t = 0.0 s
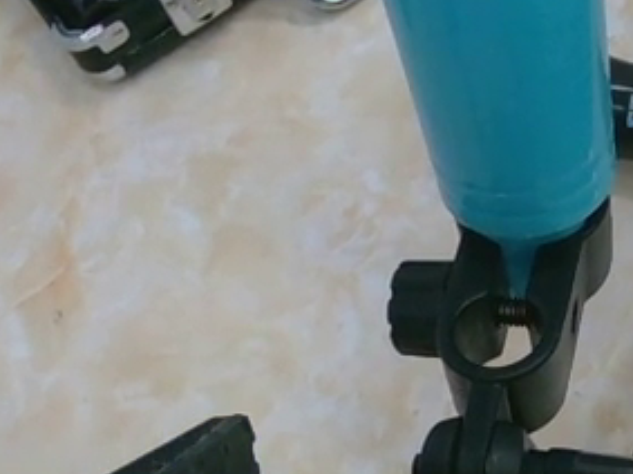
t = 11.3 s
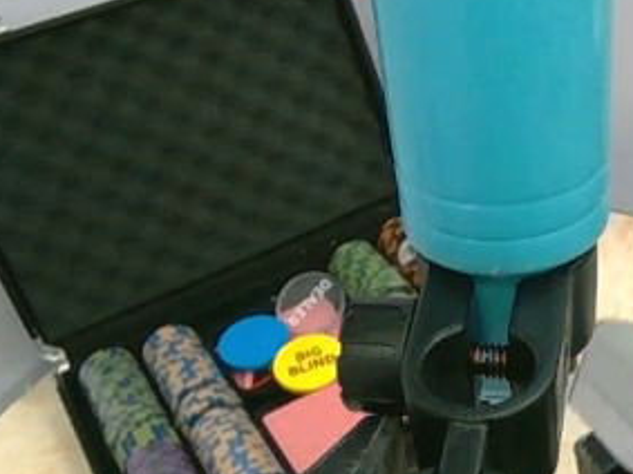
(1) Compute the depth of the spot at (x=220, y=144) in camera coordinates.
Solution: 29.1 in
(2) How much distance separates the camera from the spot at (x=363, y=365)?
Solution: 5.3 in
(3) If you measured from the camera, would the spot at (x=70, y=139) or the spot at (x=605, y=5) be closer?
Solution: the spot at (x=605, y=5)
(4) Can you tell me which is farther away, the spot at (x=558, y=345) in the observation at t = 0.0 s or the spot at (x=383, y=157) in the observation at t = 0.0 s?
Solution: the spot at (x=383, y=157) in the observation at t = 0.0 s
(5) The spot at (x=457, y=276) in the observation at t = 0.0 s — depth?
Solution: 6.4 in
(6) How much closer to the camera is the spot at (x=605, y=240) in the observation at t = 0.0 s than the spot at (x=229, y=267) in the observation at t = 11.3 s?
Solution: 23.0 in
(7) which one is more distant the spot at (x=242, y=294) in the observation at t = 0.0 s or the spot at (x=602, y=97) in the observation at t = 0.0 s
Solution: the spot at (x=242, y=294) in the observation at t = 0.0 s
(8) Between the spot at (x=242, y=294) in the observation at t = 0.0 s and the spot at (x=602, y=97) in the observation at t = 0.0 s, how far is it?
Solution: 10.7 in
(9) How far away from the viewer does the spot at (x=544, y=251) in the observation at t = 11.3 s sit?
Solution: 5.2 in
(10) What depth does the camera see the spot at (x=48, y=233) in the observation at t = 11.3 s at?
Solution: 28.0 in
